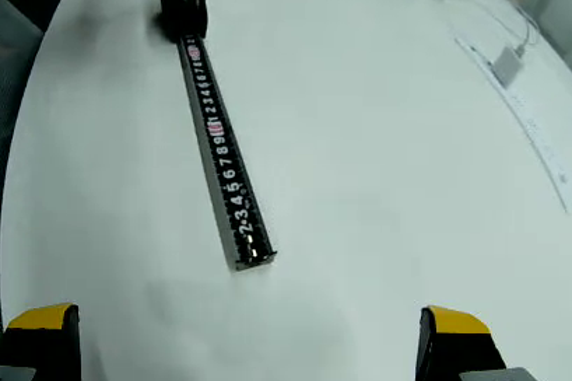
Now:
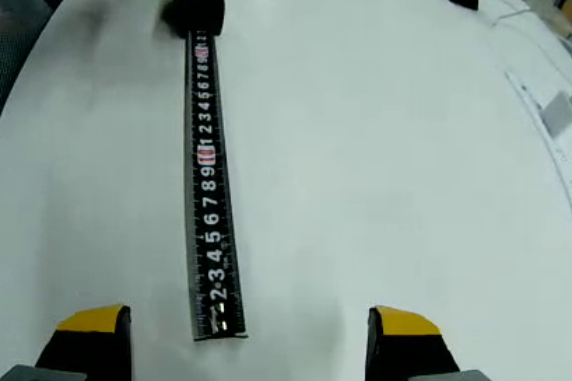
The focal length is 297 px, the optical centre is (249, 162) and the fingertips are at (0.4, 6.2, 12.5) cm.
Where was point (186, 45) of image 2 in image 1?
[180, 42]
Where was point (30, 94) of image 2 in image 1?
[40, 99]
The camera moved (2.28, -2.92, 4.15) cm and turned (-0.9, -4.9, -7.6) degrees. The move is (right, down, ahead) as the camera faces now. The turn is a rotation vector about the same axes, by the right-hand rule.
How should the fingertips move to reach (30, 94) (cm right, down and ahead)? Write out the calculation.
Match in image 1: (40, 99)
Lens distortion: too large to triangulate
Depth: about 22.1 cm
Right of the camera: about -21.0 cm
Down from the camera: about -6.5 cm
Offset = (right, down, depth) - fingertips = (-21.0, -6.5, 22.1) - (0.4, 6.2, 12.5) = (-21.4, -12.7, 9.6) cm
Between the fingers? no
